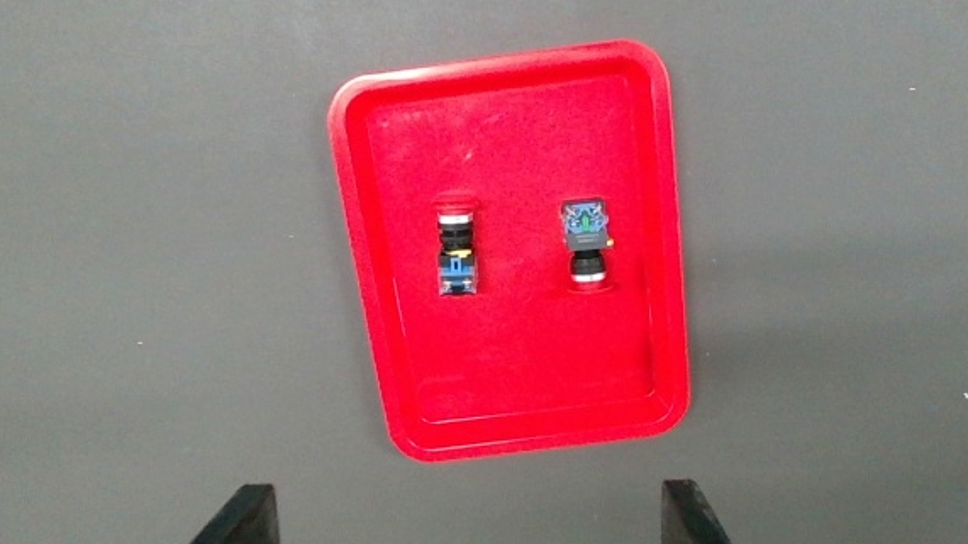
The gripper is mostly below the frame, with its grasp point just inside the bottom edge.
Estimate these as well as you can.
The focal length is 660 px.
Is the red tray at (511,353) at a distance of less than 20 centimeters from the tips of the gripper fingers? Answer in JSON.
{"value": false}
